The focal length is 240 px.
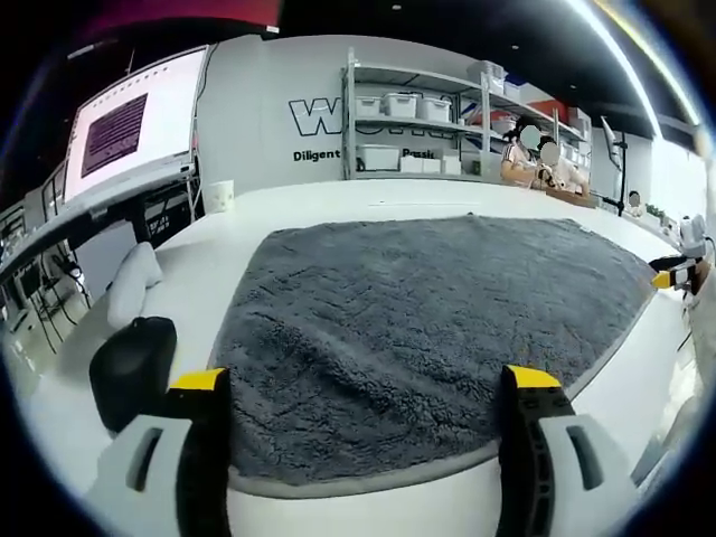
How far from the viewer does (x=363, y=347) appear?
5.25 inches

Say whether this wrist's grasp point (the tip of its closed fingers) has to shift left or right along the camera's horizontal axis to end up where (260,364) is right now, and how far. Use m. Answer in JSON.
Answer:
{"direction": "left", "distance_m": 0.056}

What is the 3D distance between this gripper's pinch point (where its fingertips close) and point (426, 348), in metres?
0.041

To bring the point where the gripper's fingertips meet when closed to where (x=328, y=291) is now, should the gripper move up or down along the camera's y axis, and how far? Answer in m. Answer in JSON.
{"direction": "up", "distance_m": 0.032}

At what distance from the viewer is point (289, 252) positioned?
0.850 ft

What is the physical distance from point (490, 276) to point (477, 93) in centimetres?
314.7

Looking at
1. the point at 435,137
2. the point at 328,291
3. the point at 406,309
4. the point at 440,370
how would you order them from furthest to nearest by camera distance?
the point at 435,137, the point at 328,291, the point at 406,309, the point at 440,370

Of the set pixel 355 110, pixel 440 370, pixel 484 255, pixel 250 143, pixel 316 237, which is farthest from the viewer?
pixel 250 143

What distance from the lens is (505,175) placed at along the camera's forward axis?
1419 mm

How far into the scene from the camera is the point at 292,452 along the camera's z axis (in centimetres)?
7.4

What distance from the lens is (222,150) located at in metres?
2.066

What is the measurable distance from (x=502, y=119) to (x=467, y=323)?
380.0 centimetres

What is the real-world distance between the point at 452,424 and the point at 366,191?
2.248ft

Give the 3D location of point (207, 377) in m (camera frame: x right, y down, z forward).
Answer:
(-0.074, 0.052, 0.086)

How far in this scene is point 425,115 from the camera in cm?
195.8

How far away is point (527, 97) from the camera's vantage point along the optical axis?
8.307 feet

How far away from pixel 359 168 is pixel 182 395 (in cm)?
253.6

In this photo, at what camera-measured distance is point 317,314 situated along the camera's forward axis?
16.2 centimetres

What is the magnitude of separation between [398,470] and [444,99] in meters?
3.462

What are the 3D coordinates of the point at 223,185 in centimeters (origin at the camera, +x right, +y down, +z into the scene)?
(-38.3, -23.1, 54.2)

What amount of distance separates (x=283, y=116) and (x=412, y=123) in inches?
55.82

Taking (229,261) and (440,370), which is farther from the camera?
(229,261)

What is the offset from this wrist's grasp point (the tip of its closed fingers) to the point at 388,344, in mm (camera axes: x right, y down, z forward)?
(18, -6, 11)

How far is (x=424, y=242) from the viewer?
28.5 centimetres

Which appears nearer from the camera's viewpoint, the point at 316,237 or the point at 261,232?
the point at 316,237

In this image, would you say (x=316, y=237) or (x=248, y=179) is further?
(x=248, y=179)

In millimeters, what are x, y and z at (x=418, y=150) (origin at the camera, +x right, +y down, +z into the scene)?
(718, -1492, 2661)
